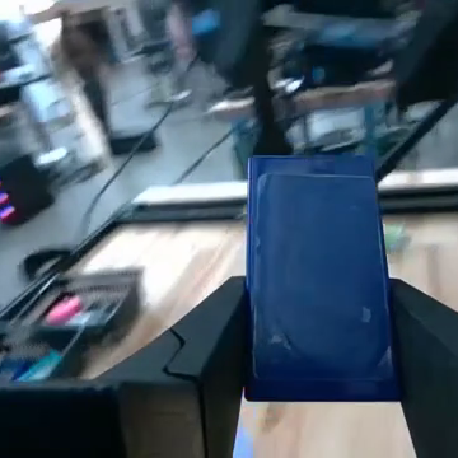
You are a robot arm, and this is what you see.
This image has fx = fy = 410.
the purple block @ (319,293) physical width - 34 millimeters
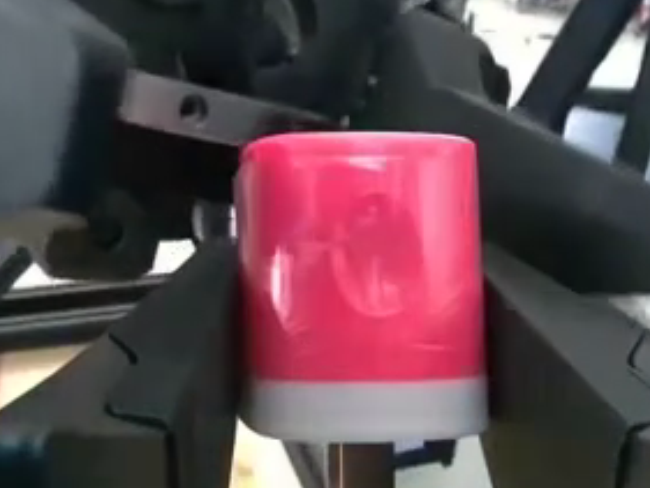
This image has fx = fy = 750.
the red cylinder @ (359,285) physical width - 28 millimeters
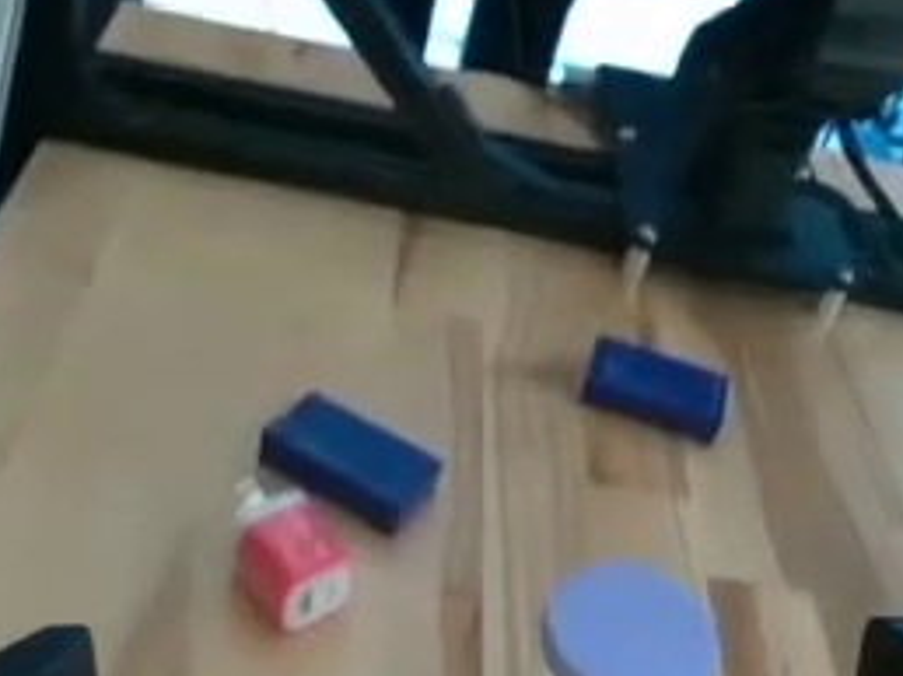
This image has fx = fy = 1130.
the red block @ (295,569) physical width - 36 millimeters
